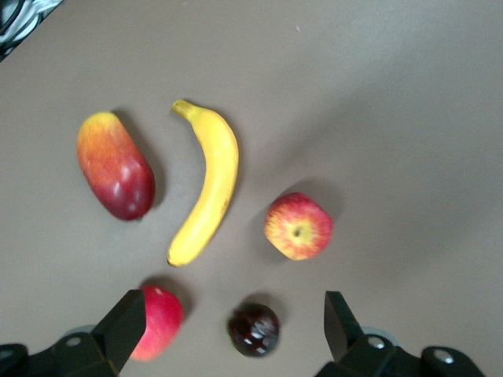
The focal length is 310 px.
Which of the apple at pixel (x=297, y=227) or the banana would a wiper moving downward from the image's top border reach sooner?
The banana

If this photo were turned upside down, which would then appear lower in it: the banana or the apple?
The banana

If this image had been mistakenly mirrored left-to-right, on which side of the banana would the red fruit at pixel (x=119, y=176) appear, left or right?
Right

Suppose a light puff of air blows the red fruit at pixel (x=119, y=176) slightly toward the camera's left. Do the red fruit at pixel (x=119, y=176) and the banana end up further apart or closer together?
Further apart

